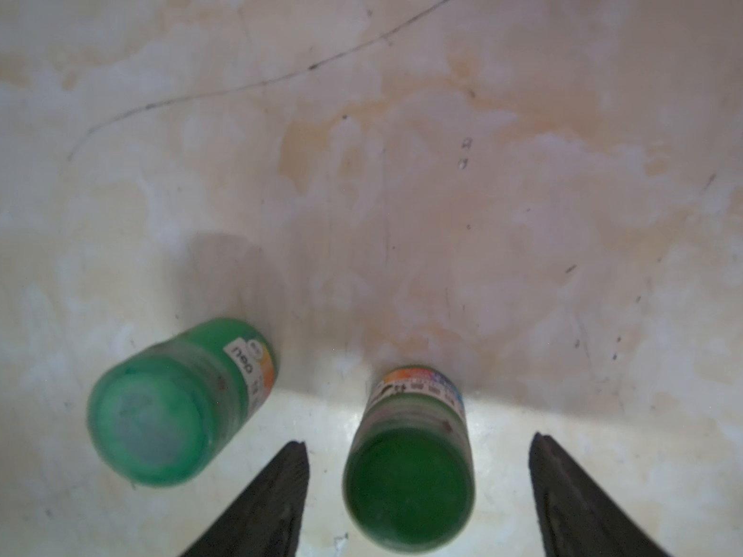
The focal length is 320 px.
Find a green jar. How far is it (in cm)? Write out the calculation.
Position in the image: (173, 402)
Endpoints: (138, 353), (227, 442)
Apparent size = √((227 − 138)² + (442 − 353)²) = 126 px
Real size ≈ 3.0 cm
Depth = focal length × real size / apparent size = 320 × 3.0 / 126 = 7.6 cm
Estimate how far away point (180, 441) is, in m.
0.08
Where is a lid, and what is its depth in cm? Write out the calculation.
Position in the image: (407, 485)
Endpoints: (346, 500), (471, 479)
Apparent size = √((471 − 346)² + (500 − 479)²) = 127 px
Real size ≈ 3.1 cm
Depth = focal length × real size / apparent size = 320 × 3.1 / 127 = 7.8 cm
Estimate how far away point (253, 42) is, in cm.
9.6
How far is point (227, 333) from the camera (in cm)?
9.8
